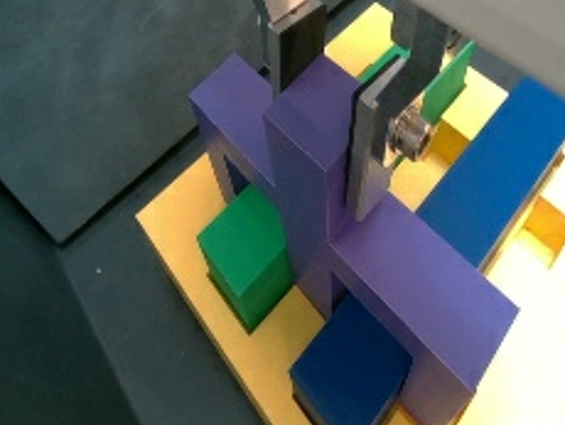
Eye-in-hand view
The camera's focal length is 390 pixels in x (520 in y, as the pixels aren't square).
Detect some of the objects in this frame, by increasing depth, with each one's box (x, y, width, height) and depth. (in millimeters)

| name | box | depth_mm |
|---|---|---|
| green block | [197, 184, 95, 148] | 191 |
| green block | [420, 42, 54, 83] | 245 |
| yellow board | [324, 5, 69, 74] | 299 |

